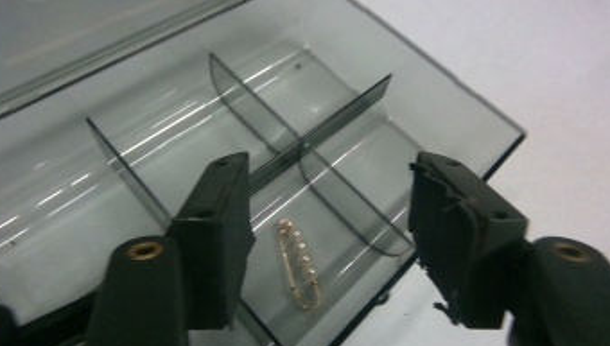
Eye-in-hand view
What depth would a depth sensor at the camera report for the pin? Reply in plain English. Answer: It's about 15.9 centimeters away.
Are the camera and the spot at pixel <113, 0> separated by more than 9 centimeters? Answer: Yes
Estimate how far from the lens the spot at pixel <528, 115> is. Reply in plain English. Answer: Maybe 22.5 centimeters.
